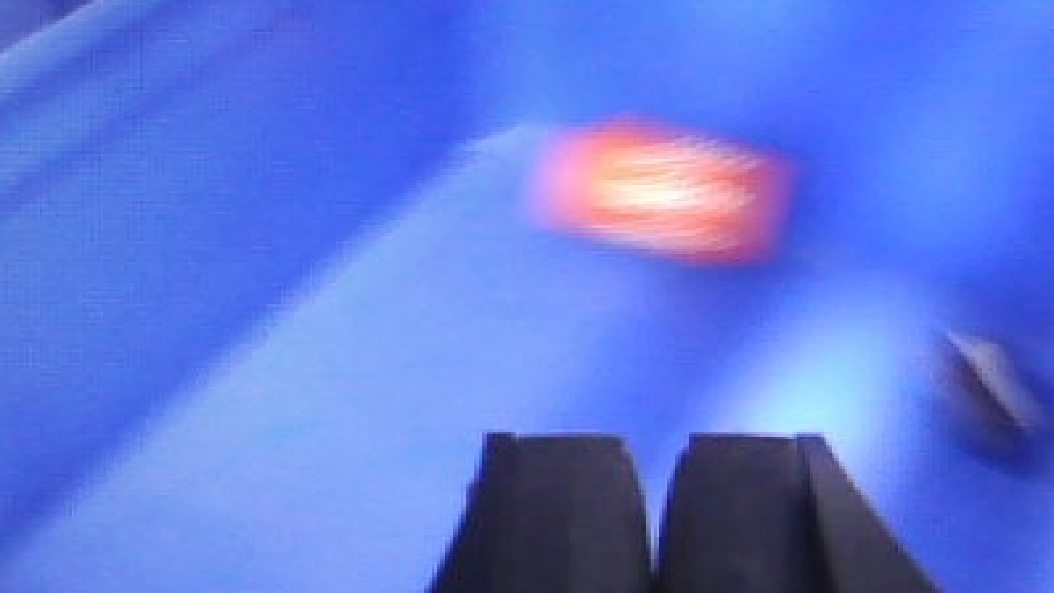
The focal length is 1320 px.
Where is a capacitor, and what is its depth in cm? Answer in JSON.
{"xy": [660, 191], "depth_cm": 54.3}
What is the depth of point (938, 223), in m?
0.529
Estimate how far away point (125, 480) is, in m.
0.451
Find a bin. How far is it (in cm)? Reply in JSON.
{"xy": [152, 247], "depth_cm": 43.3}
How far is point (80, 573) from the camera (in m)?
0.424
